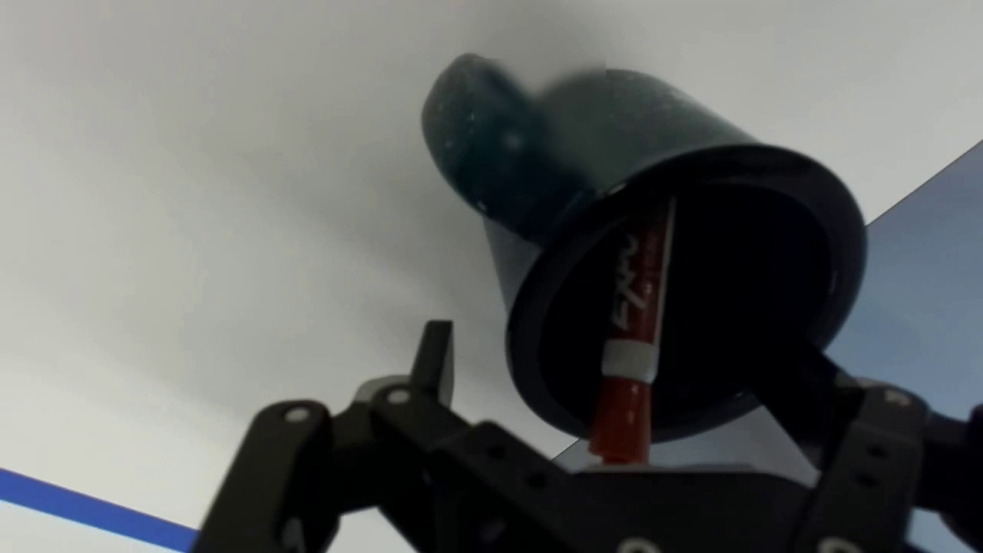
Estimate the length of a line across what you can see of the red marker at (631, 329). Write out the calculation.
Physical span ≈ 1.6 cm
Edge pixels: (609, 327), (661, 333)
Apparent span = sqrt((661 - 609)^2 + (333 - 327)^2) = 52 px
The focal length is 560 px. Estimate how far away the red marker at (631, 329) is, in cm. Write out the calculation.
Depth = focal length * physical span / apparent span = 560 * 1.6 / 52 = 17.2 cm
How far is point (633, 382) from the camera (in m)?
0.175
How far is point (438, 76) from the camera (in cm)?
19.2
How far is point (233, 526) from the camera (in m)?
0.081
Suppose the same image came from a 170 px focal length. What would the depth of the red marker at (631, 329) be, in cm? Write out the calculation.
Depth = focal length * physical span / apparent span = 170 * 1.6 / 52 = 5.2 cm
